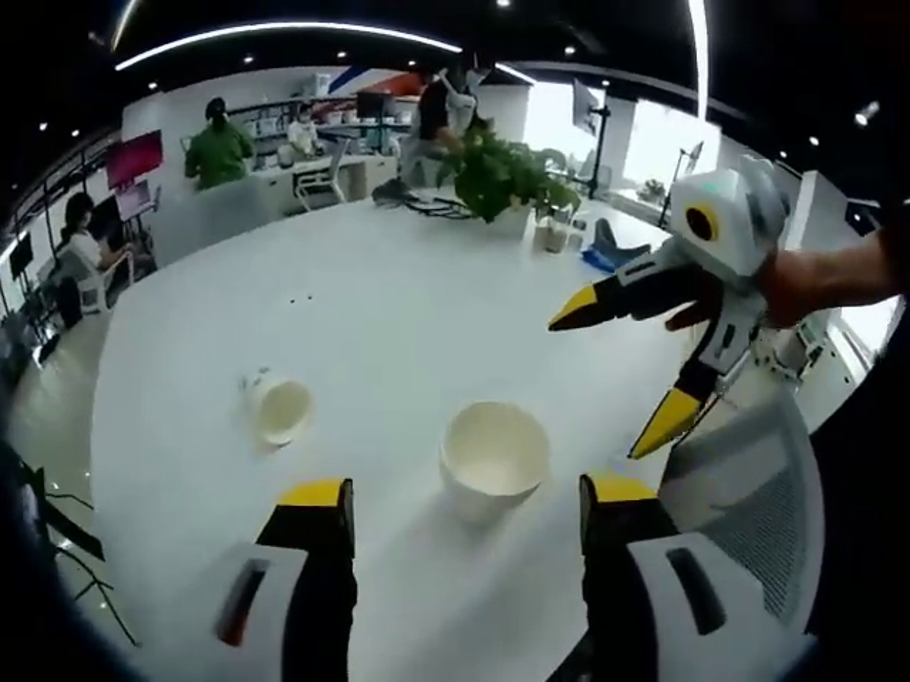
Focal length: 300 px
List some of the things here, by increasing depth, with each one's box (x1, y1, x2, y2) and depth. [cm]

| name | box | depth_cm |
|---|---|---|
| white cup | [441, 402, 549, 523] | 20.2 |
| white cup | [243, 368, 311, 446] | 25.5 |
| green potted plant | [437, 131, 580, 223] | 65.7 |
| blue cloth | [582, 247, 620, 274] | 74.4 |
| black cable | [402, 197, 476, 220] | 100.9 |
| white office chair | [293, 138, 351, 212] | 210.6 |
| black monitor | [357, 92, 392, 121] | 285.7 |
| green potted plant | [637, 179, 665, 203] | 293.9 |

